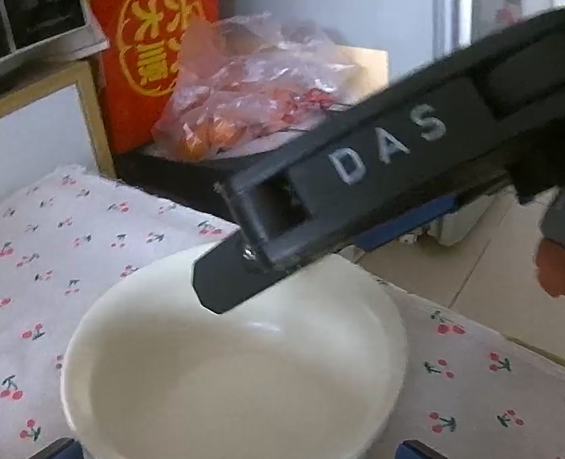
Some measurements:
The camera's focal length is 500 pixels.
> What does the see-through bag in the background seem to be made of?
It seems to be made of thin, clear plastic.
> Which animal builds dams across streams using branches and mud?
The beaver
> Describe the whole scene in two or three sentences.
An empty, pale bowl sits on a white cloth patterned with small red cherries, with a black gripper arm reaching in above it. Behind it are a clear plastic bag with orange and red items inside and a red item with gold Chinese characters. A tiled floor is visible to the right.
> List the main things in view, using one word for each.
Bowl, gripper, tablecloth, bag, floor
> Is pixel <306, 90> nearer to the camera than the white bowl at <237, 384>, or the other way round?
The white bowl at <237, 384>, by the look of it.
